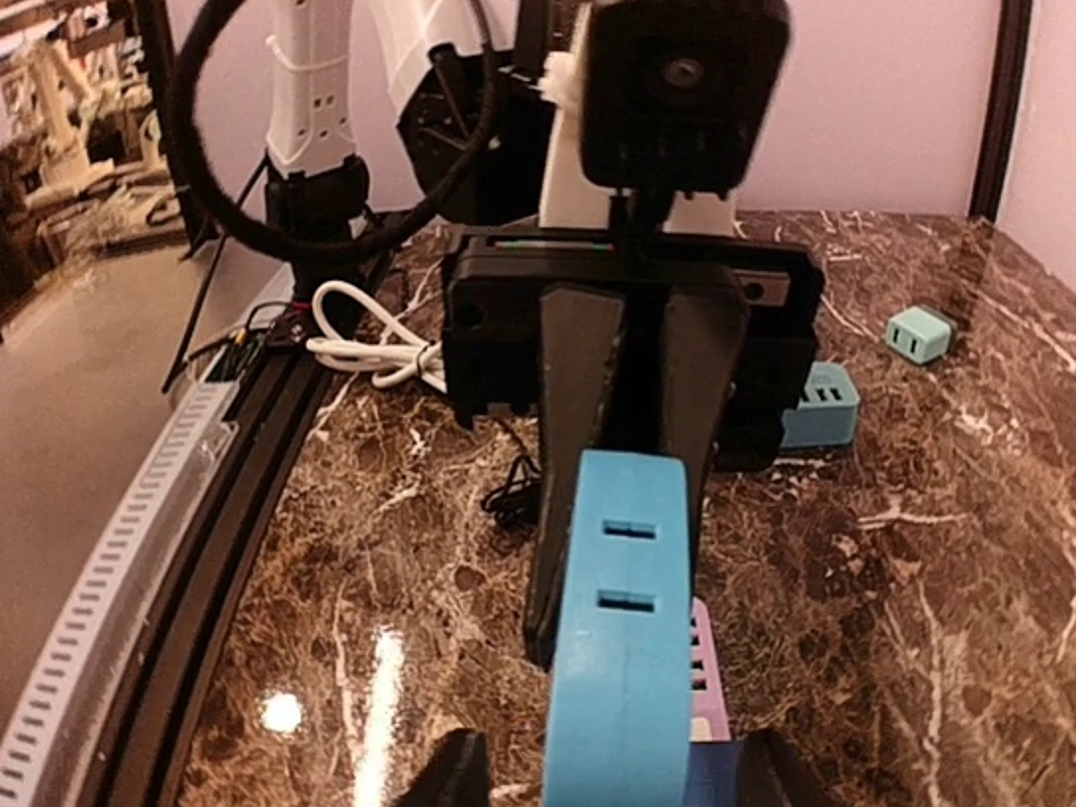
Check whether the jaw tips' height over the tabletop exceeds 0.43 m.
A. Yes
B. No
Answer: B.
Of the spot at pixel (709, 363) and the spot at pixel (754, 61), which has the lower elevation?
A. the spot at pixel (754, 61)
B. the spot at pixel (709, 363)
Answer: B.
